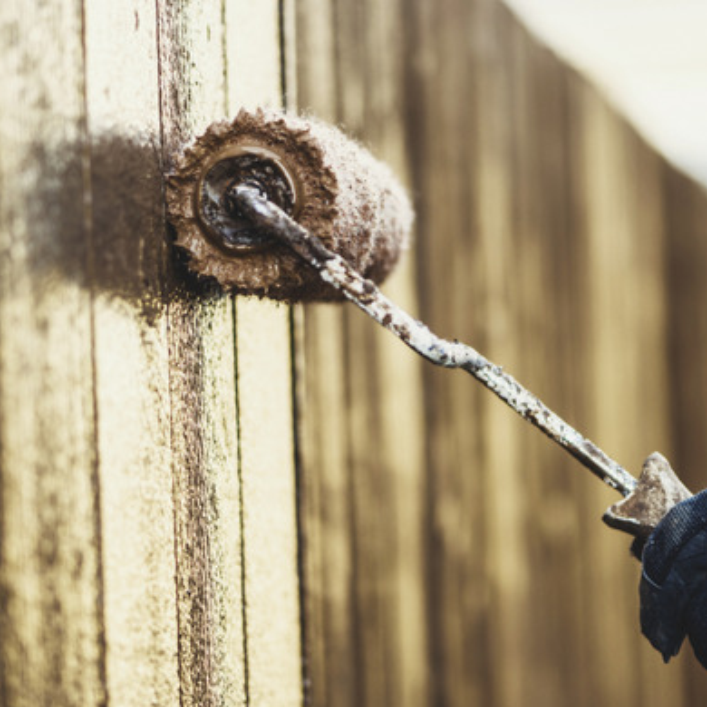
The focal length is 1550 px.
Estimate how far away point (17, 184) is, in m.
0.57
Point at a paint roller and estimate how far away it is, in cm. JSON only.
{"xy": [352, 245], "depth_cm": 68.9}
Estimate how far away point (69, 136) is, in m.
0.59
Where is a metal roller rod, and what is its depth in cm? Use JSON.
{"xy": [425, 336], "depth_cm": 68.7}
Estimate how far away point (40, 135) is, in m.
0.58
